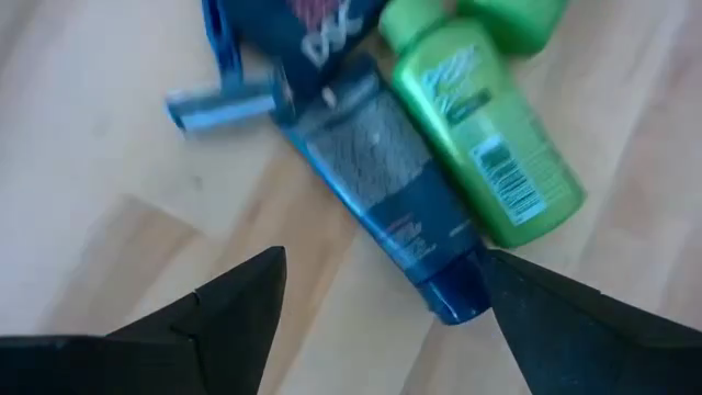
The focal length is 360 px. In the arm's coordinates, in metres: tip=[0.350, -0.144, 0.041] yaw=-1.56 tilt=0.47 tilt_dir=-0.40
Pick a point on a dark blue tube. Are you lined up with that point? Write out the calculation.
Dark blue tube: at (383, 198)
Spot straight below the gripper: (367, 256)
Gap right in the picture ≈ 0.003 m
Gap up in the picture ≈ 0.021 m
Picture right, in the arm's axes = (cos(yaw), sin(yaw)) = (cos(-1.56), sin(-1.56)) = (0.011, -1.000)
Picture up, in the arm's axes = (-sin(yaw), cos(yaw)) = (1.000, 0.011)
Move = gap right × picture right + gap up × picture up = 0.003 × (0.011, -1.000) + 0.021 × (1.000, 0.011) = (0.021, -0.003) m
New position = tip + move = (0.350, -0.144) + (0.021, -0.003) = (0.371, -0.147) m
Length of the move = √(0.021² + (-0.003)²) = 0.021 m
Lined up (within 0.02 m)? 0.021 ≥ 0.02, so no
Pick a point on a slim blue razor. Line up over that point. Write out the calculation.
Slim blue razor: at (225, 76)
Spot straight below the gripper: (367, 256)
Gap right in the picture ≈ -0.053 m
Gap up in the picture ≈ 0.066 m
Picture right, in the arm's axes = (cos(yaw), sin(yaw)) = (cos(-1.56), sin(-1.56)) = (0.011, -1.000)
Picture up, in the arm's axes = (-sin(yaw), cos(yaw)) = (1.000, 0.011)
Move = gap right × picture right + gap up × picture up = -0.053 × (0.011, -1.000) + 0.066 × (1.000, 0.011) = (0.065, 0.054) m
New position = tip + move = (0.350, -0.144) + (0.065, 0.054) = (0.415, -0.090) m
Length of the move = √(0.065² + 0.054²) = 0.085 m
Lined up before moving (within 0.02 m)? 0.085 ≥ 0.02, so no
